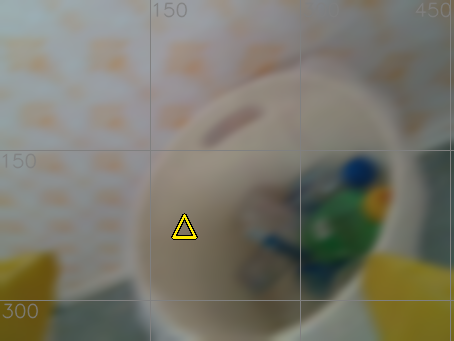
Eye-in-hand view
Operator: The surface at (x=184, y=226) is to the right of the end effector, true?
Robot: nope
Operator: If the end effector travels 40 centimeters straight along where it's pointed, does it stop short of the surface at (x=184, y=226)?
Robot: nope
